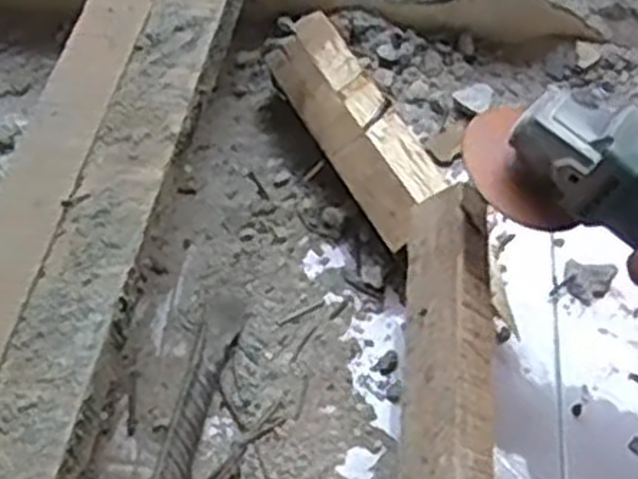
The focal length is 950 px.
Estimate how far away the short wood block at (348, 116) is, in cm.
77.4
